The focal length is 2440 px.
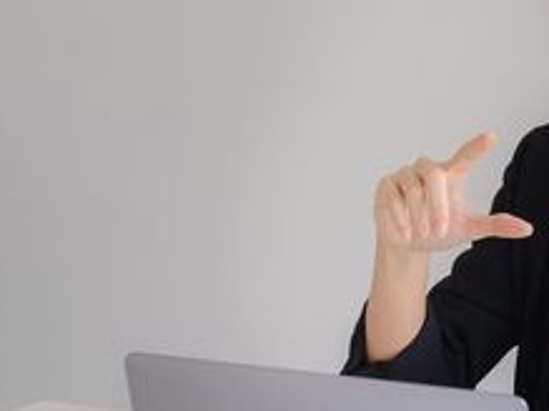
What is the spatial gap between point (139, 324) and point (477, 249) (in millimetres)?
1559

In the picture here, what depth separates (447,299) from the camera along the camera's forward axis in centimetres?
245

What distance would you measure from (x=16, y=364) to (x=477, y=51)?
1.04 metres

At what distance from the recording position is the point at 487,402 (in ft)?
5.56

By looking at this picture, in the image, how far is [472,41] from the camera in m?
3.56

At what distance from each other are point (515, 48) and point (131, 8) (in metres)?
0.67

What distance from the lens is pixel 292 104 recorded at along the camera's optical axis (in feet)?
12.3

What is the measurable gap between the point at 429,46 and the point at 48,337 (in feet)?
2.92

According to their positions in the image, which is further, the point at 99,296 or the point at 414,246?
the point at 99,296

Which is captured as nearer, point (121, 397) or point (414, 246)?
point (414, 246)

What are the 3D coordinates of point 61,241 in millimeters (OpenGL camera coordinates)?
(-346, -59, -4026)

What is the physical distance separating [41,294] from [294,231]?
517 mm

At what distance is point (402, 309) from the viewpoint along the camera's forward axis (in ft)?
7.38

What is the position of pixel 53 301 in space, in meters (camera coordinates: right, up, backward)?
(-0.36, -0.16, -4.05)

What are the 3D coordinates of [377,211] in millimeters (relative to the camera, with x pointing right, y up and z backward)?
(90, -5, -2144)

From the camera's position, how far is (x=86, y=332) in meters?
4.03

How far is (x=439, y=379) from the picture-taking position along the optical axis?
235cm

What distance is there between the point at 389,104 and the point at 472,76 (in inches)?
5.9

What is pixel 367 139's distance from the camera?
3.68m

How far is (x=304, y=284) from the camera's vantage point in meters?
3.78

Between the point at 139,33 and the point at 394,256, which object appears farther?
the point at 139,33
